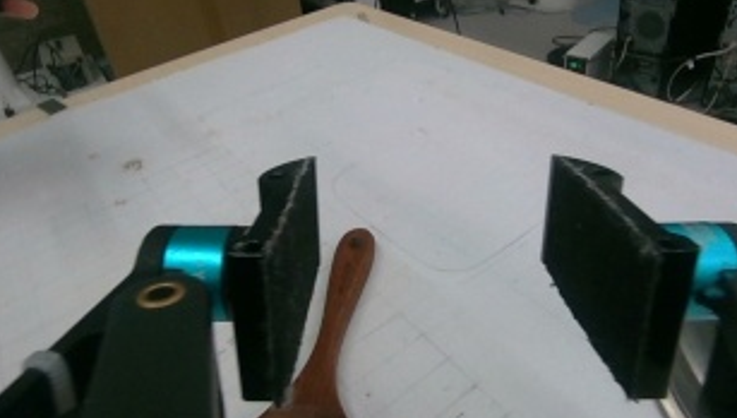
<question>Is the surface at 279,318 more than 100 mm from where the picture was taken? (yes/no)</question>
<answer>No</answer>
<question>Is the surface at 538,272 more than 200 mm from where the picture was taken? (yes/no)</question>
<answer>Yes</answer>
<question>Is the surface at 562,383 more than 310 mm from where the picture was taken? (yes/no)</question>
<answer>No</answer>
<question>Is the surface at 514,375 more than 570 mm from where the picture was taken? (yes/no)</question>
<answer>No</answer>
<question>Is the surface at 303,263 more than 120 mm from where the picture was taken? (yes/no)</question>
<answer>No</answer>
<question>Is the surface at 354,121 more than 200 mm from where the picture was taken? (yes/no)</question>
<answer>Yes</answer>
